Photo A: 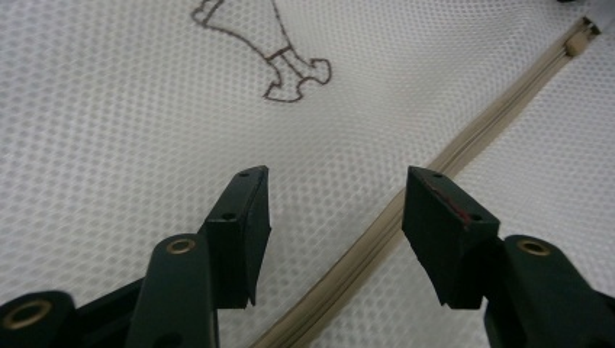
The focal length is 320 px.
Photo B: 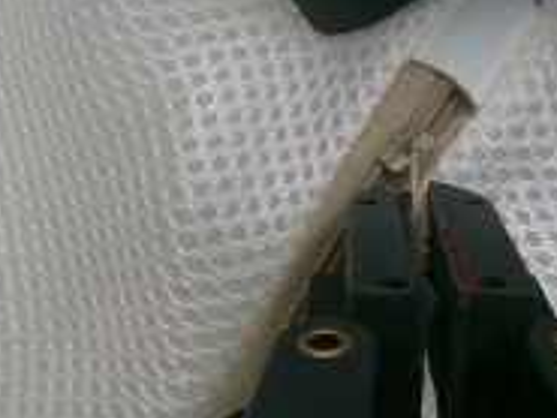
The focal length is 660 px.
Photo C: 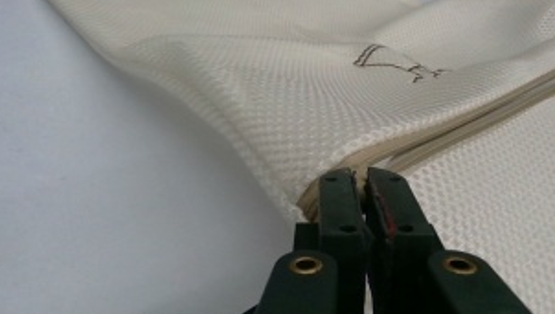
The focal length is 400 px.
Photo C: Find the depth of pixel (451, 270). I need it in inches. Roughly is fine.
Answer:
The camera is separated from pixel (451, 270) by 3 in.
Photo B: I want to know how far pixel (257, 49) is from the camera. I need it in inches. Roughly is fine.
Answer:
The distance between the lens and pixel (257, 49) is 6 in.
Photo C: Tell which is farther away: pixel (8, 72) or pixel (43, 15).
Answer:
From the camera's viewpoint, the farther of pixel (8, 72) and pixel (43, 15) is pixel (43, 15).
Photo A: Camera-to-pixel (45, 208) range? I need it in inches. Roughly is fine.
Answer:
Measured from the camera, pixel (45, 208) is 4 in away.
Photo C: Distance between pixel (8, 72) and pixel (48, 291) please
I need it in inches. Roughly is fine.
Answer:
The segment joining pixel (8, 72) and pixel (48, 291) has a length of 6 in.
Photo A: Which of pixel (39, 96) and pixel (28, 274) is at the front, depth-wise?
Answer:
For pixel (39, 96) versus pixel (28, 274), closer to the camera is pixel (28, 274).
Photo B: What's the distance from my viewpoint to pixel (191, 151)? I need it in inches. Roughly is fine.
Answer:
Pixel (191, 151) appears at a camera distance of 6 in.
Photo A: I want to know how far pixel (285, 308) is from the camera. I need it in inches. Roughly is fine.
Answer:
The camera's distance to pixel (285, 308) comes out to 5 in.
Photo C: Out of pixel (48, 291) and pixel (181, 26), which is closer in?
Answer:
Of the two, pixel (48, 291) and pixel (181, 26), the one nearest the camera is pixel (48, 291).
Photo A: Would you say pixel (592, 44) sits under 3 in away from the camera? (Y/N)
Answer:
N
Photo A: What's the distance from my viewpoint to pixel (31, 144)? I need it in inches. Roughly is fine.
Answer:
The camera is separated from pixel (31, 144) by 5 in.
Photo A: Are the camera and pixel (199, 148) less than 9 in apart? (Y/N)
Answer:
Y
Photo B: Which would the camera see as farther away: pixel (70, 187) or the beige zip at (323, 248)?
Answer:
Of the two, pixel (70, 187) and the beige zip at (323, 248), the farther is pixel (70, 187).
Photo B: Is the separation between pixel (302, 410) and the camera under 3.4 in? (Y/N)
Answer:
Y
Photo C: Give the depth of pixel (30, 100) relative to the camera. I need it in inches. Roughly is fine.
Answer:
The depth of pixel (30, 100) is 10 in.
